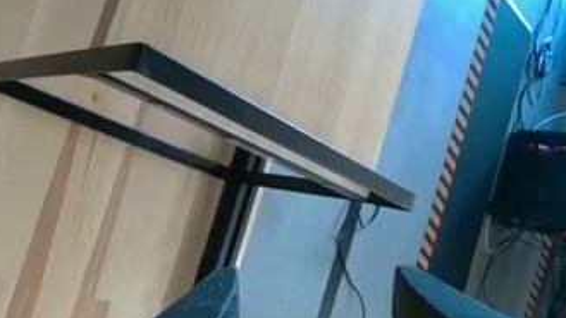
- Distance (pixel 408,35, pixel 527,294) (meters): 3.1
- pixel 480,69 distance from viewpoint (meters): 2.5
- Distance (pixel 18,317, pixel 551,66) (meters): 3.2
- closer to camera (pixel 408,35 vs pixel 262,133): pixel 262,133
- pixel 427,236 z-depth (meters): 2.4
- pixel 527,294 observed depth (meters): 3.0
